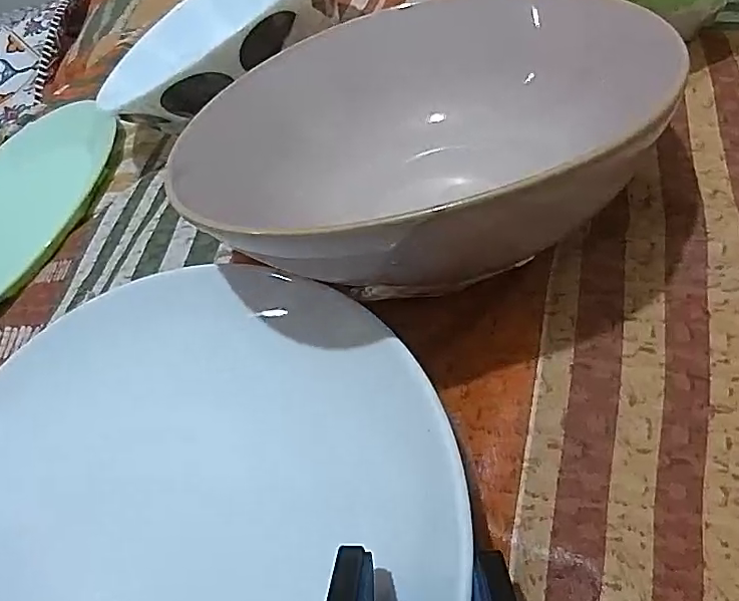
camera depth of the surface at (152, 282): 190 millimeters
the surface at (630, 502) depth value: 129 millimeters
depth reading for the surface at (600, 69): 180 millimeters
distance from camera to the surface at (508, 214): 123 millimeters
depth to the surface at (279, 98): 224 millimeters
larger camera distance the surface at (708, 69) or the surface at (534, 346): the surface at (708, 69)
